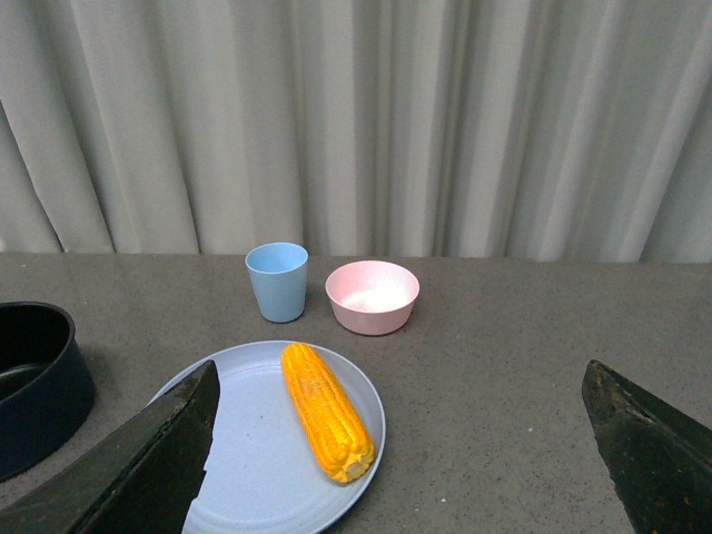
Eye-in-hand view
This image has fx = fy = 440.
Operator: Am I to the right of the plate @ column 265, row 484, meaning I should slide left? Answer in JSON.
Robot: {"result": true}
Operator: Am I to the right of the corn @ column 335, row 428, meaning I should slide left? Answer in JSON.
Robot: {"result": true}
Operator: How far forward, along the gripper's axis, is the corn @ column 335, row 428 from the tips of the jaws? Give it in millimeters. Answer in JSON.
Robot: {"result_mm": 176}
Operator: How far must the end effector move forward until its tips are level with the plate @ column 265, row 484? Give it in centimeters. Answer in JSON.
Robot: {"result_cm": 15.7}
